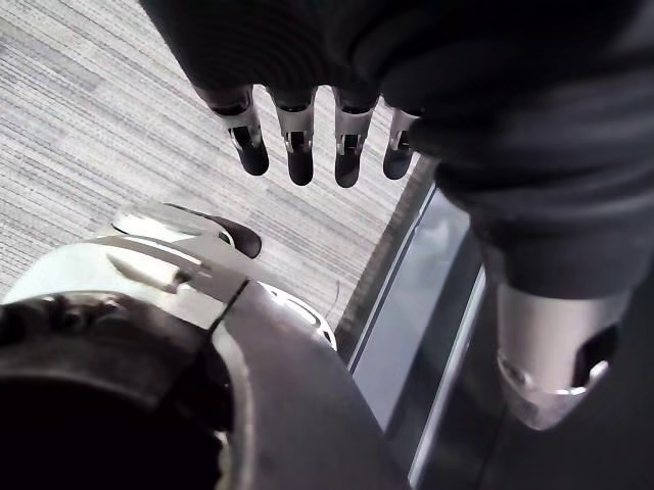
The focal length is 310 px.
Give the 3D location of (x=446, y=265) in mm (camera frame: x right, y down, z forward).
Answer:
(197, 21, 559)

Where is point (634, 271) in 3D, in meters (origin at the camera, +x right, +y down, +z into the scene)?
(0.061, 0.003, 0.064)

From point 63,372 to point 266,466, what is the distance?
0.175ft

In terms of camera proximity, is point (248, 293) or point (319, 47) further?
point (248, 293)

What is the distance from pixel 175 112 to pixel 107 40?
15.0 centimetres

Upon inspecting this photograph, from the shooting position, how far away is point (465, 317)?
0.56 meters

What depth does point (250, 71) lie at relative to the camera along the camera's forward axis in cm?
8.5

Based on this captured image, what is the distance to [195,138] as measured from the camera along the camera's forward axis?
21.81 inches

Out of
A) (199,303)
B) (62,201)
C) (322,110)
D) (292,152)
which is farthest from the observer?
(322,110)

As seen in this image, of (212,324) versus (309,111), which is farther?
(309,111)

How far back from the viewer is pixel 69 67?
0.49 metres

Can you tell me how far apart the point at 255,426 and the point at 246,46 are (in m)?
0.09

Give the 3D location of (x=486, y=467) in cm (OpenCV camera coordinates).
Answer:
(26.5, 37.6, 55.1)

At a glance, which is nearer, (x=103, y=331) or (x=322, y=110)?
(x=103, y=331)

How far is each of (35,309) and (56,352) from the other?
0.02 metres

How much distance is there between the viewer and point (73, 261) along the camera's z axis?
124mm

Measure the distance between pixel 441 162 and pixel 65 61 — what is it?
0.69 meters

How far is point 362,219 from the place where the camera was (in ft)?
2.15

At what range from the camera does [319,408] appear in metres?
0.09

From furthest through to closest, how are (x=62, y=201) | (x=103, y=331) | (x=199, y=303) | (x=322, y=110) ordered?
1. (x=322, y=110)
2. (x=62, y=201)
3. (x=199, y=303)
4. (x=103, y=331)

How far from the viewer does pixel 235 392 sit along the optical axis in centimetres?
8.3

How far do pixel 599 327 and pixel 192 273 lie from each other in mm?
134

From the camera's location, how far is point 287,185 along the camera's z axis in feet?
1.99
